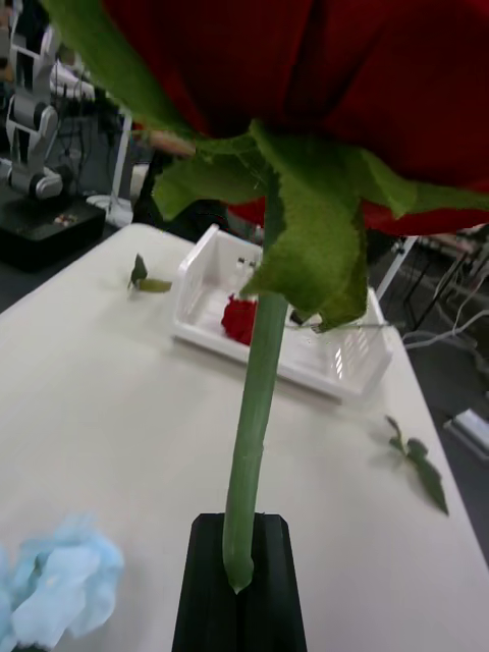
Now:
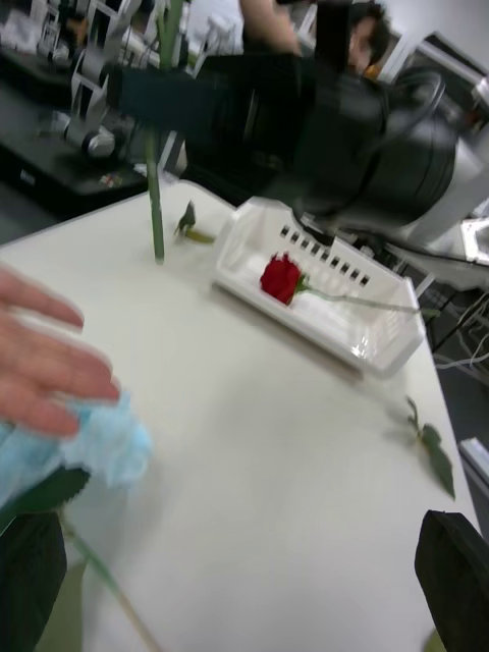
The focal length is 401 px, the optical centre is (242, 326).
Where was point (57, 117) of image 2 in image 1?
[1, 164]
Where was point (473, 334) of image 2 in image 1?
[451, 303]
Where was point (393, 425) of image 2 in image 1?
[377, 448]
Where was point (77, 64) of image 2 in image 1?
[9, 110]
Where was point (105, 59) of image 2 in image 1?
[36, 100]
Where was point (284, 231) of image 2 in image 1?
[241, 260]
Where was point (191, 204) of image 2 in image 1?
[139, 257]
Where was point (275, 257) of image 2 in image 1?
[233, 296]
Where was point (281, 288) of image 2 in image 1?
[244, 329]
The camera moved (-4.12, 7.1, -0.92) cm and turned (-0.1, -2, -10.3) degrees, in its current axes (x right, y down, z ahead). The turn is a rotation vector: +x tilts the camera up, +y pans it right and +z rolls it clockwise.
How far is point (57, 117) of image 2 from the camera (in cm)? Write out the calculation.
Match in image 1: (1, 164)
Lens distortion: small
Corrected for the turn = (1, 164) rotated by (0.1, 2, 10.3) degrees = (51, 128)
Shift in y = 128 - 117 = 11 px
Pixels from centre = 128 - 326 = -198 px
Depth = (focal length · move down - pixels from centre · move ahead) / shift = (401 · 7.1 - (-198) · (-0.92)) / 11 = (2847.1 - 182.16) / 11 = 2664.94 / 11 = 242.3 cm
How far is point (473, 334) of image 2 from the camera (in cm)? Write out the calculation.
Match in image 1: (451, 303)
Lens distortion: small
Corrected for the turn = (451, 303) rotated by (0.1, 2, 10.3) degrees = (470, 342)
Shift in y = 342 - 334 = 8 px, too small to triangulate
Estimated depth ≈ 383.6 cm
